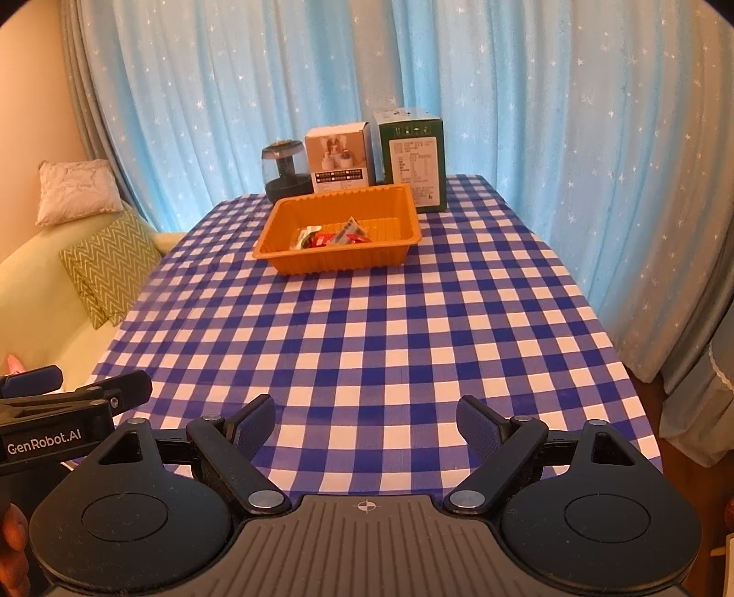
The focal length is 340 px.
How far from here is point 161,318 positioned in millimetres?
543

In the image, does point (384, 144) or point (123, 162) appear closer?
point (384, 144)

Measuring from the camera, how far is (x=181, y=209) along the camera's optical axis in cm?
136.0

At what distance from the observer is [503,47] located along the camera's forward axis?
66.2cm

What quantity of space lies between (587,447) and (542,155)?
0.997 meters

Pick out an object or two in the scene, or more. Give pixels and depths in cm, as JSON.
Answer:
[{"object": "shallow orange plastic tray", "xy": [294, 262], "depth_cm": 56.1}, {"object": "small wrapped snacks", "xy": [333, 237], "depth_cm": 61.2}]

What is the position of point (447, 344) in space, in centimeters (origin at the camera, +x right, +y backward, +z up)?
(10.2, -42.6, -3.3)

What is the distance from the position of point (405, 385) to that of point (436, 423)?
62mm

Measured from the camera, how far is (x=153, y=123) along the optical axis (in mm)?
1069

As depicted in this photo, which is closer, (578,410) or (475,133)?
(578,410)

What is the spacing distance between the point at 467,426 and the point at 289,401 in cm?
30.5

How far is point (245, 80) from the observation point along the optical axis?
888mm

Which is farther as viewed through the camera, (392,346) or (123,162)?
(123,162)

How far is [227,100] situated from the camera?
0.953 metres

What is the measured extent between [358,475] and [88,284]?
54.58 inches

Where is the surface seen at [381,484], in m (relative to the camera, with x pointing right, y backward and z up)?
(0.015, -0.297, -0.157)

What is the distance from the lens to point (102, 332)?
1.102 metres

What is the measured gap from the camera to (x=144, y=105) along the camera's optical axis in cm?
100.8
